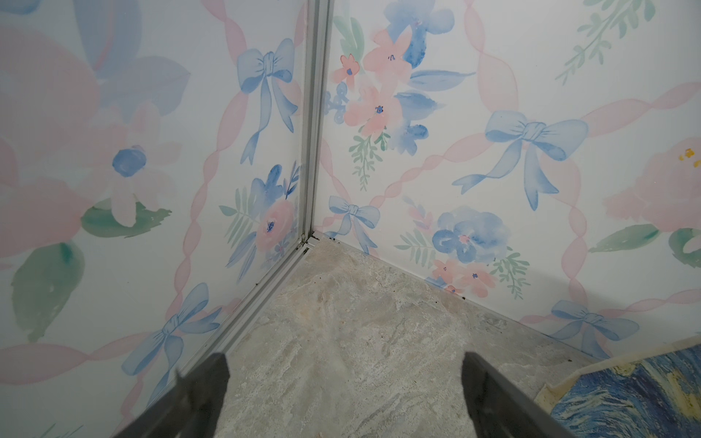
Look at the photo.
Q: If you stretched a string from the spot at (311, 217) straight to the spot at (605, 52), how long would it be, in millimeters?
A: approx 620 mm
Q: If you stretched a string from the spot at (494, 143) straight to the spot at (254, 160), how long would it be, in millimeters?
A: approx 431 mm
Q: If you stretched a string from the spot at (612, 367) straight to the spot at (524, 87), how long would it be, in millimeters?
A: approx 420 mm
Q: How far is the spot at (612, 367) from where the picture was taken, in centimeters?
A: Roughly 36.2 cm from the viewpoint.
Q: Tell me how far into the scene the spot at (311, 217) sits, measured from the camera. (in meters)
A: Depth: 0.699 m.
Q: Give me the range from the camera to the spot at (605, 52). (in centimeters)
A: The depth is 34.1 cm.
